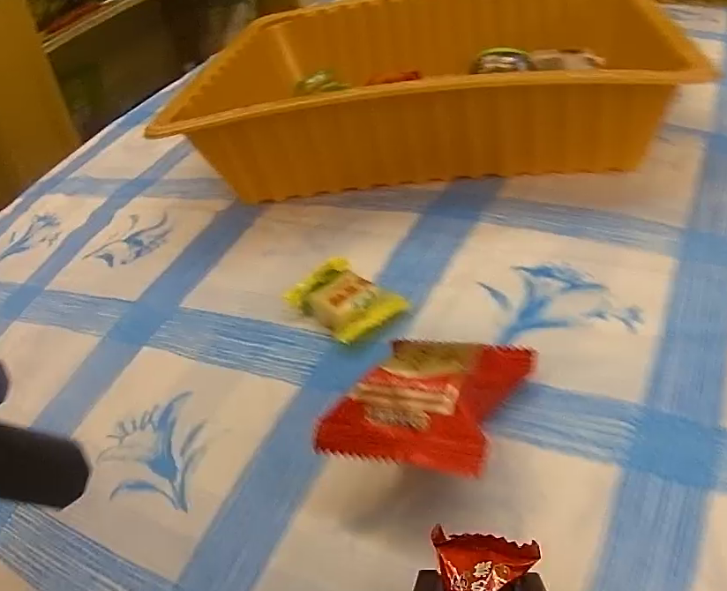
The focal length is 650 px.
Is the large red packet at (x=426, y=406) nearer than 0.08m to the camera or not?
=> nope
In this picture, how far from the camera is the orange tray at (x=426, y=129)? I need it in metres. Just the number.
=> 0.310
Guess how far the yellow candy at (x=348, y=299) is from the lens. I need it in metres. Just the number.
=> 0.261
Under 0.3m from the camera, the spot at (x=126, y=119)?
=> nope
Can you tell how far the spot at (x=675, y=497) is from the camera? I need it in metres. Just the number.
=> 0.174
Say whether the spot at (x=275, y=88) sits closer to the lens than the spot at (x=616, y=274) does.
=> nope
distance camera the spot at (x=302, y=423)
I need it in metres. Just the number.
=> 0.231
